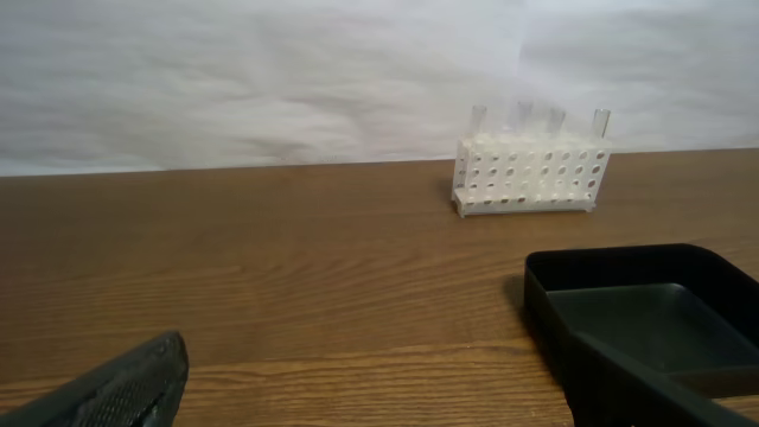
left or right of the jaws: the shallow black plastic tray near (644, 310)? Right.
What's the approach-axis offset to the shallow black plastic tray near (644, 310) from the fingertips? 215 mm.
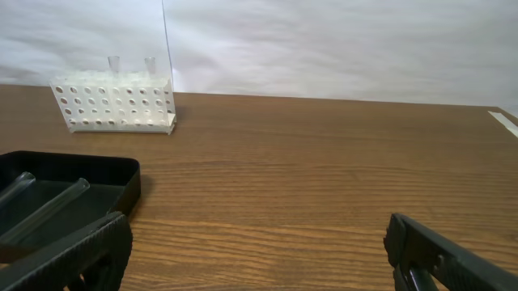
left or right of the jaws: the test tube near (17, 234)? Left.
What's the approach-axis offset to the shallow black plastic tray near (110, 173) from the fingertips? 207 mm.
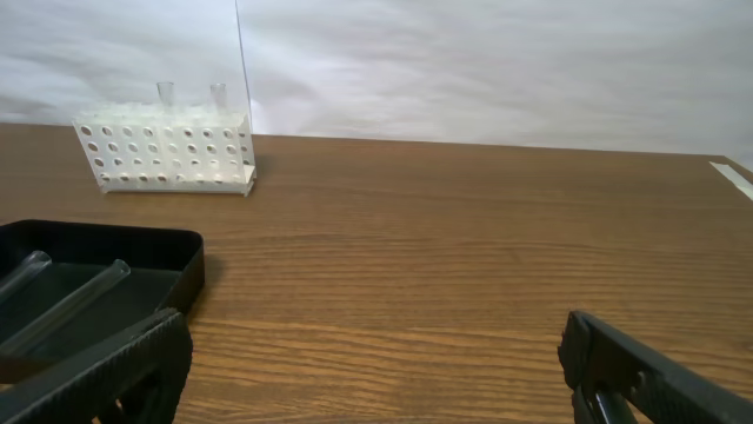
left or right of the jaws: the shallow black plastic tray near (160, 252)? Left.
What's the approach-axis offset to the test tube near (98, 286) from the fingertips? 184 mm.
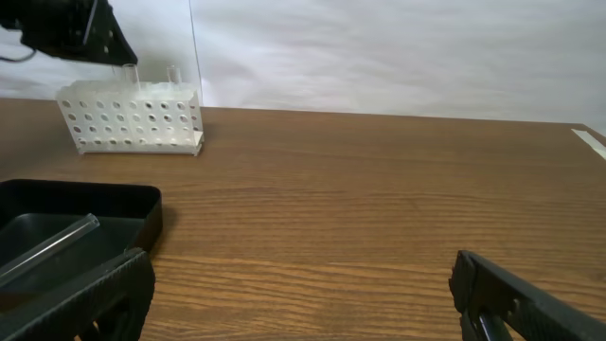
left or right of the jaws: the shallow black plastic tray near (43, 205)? Left.
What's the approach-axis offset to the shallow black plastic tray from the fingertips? 207 mm.
